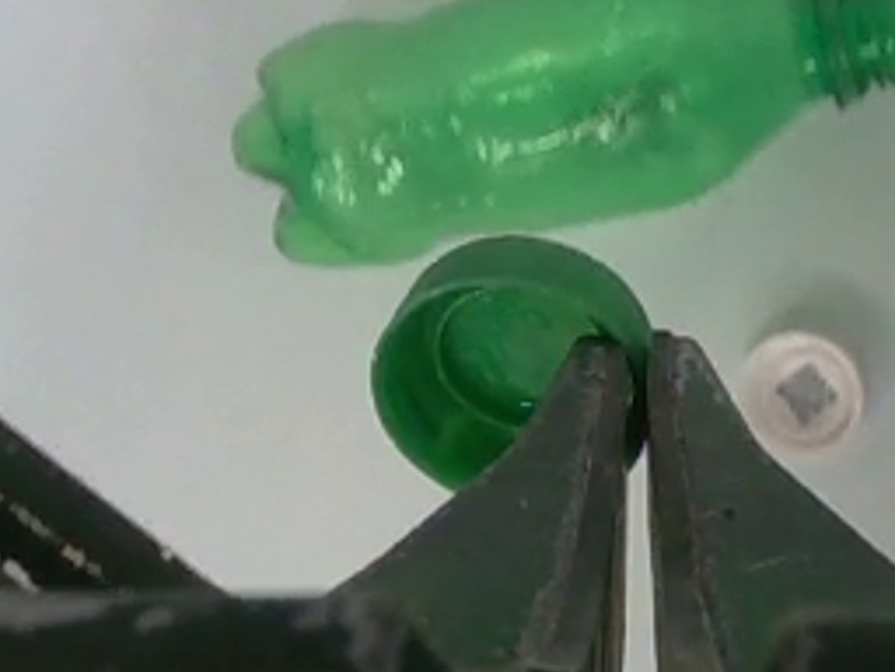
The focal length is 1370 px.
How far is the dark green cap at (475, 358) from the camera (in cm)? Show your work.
True size: about 2.9 cm
Opposite edges: (382, 419), (611, 271)
Apparent size = sqrt((611 - 382)^2 + (419 - 271)^2) = 273 px
Depth = focal length * true size / apparent size = 1370 * 2.9 / 273 = 14.6 cm
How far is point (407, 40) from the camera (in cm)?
33.3
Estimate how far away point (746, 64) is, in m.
0.300
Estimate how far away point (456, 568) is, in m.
0.085
